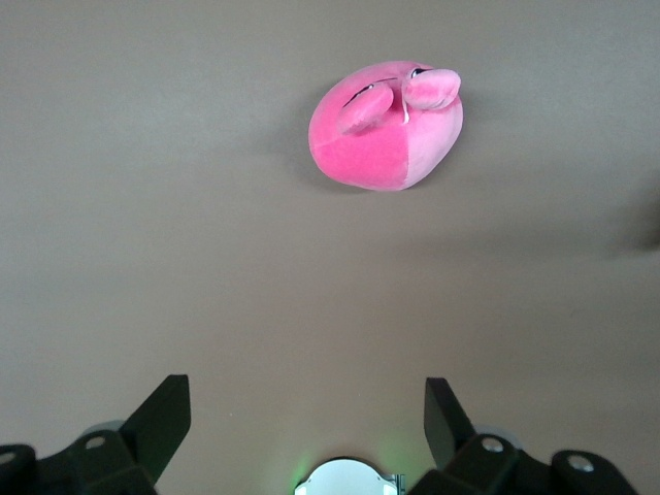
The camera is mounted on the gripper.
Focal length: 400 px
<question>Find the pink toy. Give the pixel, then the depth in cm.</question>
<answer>387,124, 43 centimetres</answer>
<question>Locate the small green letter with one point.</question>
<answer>The camera can't see the small green letter from here.</answer>
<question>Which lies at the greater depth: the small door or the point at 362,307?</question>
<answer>This image doesn't seem to have a small door in it.</answer>
